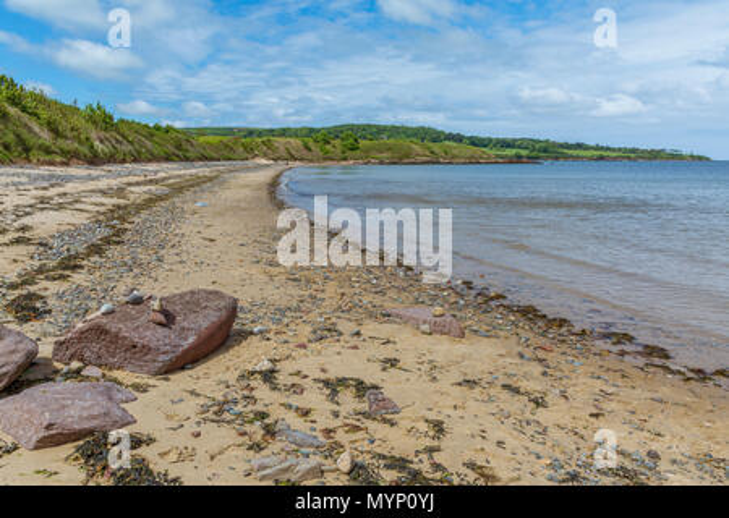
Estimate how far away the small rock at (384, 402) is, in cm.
457.4
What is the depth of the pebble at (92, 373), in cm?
466.4
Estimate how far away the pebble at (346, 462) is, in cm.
341.4
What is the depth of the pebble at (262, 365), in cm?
521.5
